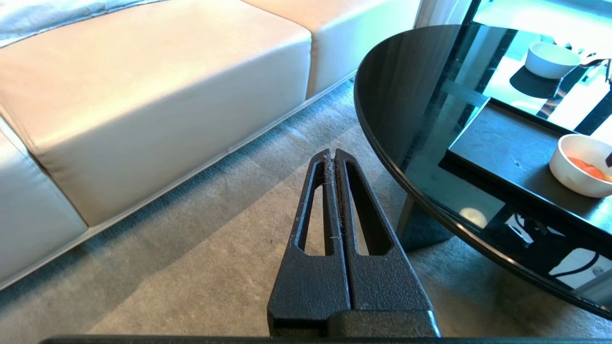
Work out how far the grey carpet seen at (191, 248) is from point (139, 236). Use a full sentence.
The distance separating the grey carpet seen at (191, 248) and point (139, 236) is roughly 160 mm.
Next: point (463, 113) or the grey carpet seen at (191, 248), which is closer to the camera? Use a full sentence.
When point (463, 113) and the grey carpet seen at (191, 248) are compared by distance to the camera, the closer is point (463, 113).
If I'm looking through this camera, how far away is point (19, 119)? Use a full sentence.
The distance between the camera and point (19, 119) comes out to 582 mm.
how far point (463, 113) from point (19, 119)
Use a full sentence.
Point (19, 119) lies at a distance from point (463, 113) of about 872 mm.
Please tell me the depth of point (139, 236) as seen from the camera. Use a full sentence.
The z-distance from the camera to point (139, 236) is 897 mm.
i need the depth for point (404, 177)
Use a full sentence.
The depth of point (404, 177) is 522 mm.
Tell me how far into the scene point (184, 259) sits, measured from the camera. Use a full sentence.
The depth of point (184, 259) is 859 mm.
